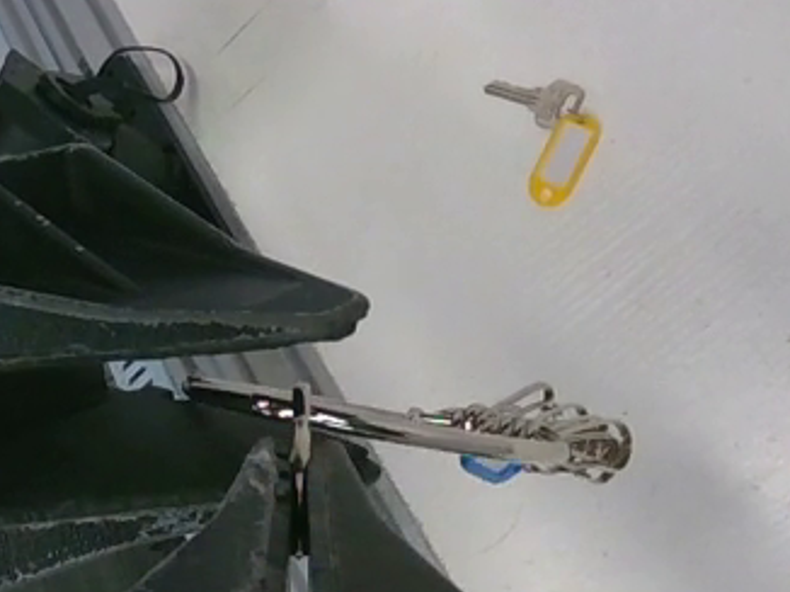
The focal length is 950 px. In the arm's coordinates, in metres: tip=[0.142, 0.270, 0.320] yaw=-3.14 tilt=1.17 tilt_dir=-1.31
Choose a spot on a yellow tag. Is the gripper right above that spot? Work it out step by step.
Yellow tag: pixel (546, 192)
Spot straight below the gripper: (674, 515)
Gap right in the picture ≈ -0.049 m
Gap up in the picture ≈ 0.156 m
Picture right, in the arm's axes = (cos(yaw), sin(yaw)) = (cos(-3.14), sin(-3.14)) = (-1.000, -0.002)
Picture up, in the arm's axes = (-sin(yaw), cos(yaw)) = (0.002, -1.000)
Move = gap right × picture right + gap up × picture up = -0.049 × (-1.000, -0.002) + 0.156 × (0.002, -1.000) = (0.049, -0.156) m
Target = tip + move = (0.142, 0.270) + (0.049, -0.156) = (0.191, 0.114) m
Distance to move = √(0.049² + (-0.156)²) = 0.164 m
Lined up (within 0.02 m)? 0.164 ≥ 0.02, so no
